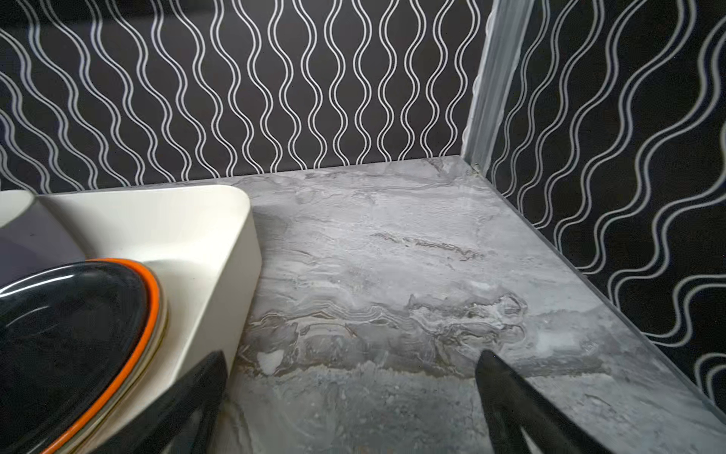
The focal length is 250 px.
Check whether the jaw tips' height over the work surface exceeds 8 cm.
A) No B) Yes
B
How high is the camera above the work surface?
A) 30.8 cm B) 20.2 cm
B
